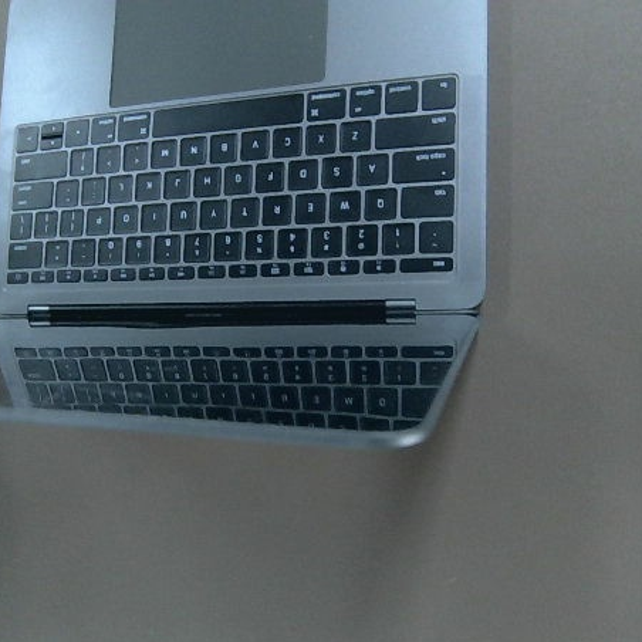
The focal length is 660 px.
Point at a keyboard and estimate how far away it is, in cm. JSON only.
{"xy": [313, 183], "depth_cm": 35.0}
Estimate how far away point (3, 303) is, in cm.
41.1
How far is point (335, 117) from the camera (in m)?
0.35
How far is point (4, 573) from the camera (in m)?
0.40
